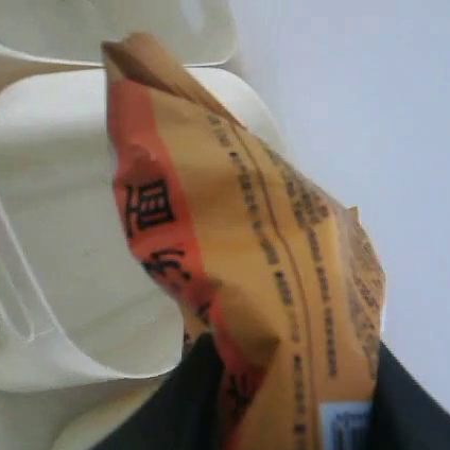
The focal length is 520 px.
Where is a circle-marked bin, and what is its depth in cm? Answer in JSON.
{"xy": [83, 317], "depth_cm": 40.7}
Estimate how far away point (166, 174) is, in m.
0.083
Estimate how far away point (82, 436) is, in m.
0.326
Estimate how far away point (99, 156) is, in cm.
45.6
